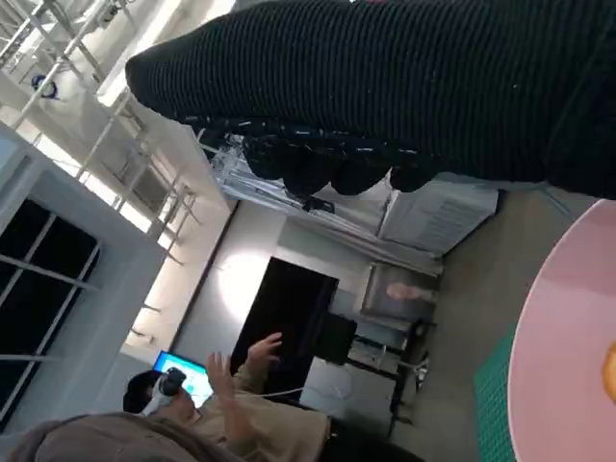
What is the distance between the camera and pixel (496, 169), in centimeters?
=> That's 7.0 centimeters.
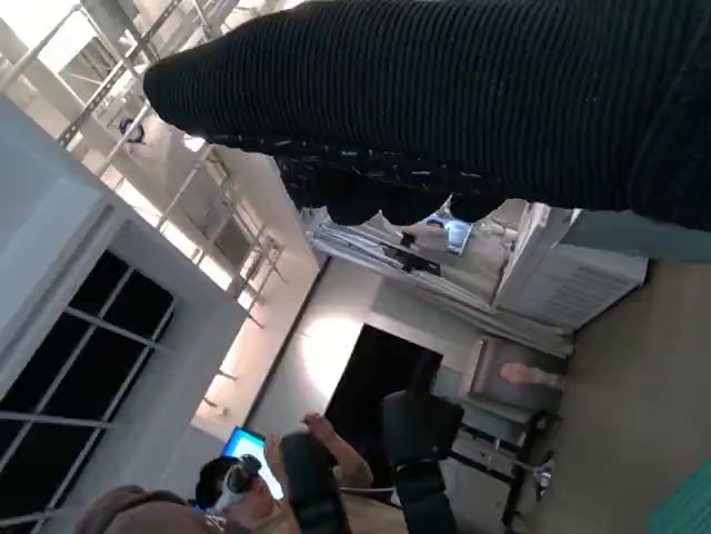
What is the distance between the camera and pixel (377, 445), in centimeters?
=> That's 369.1 centimeters.
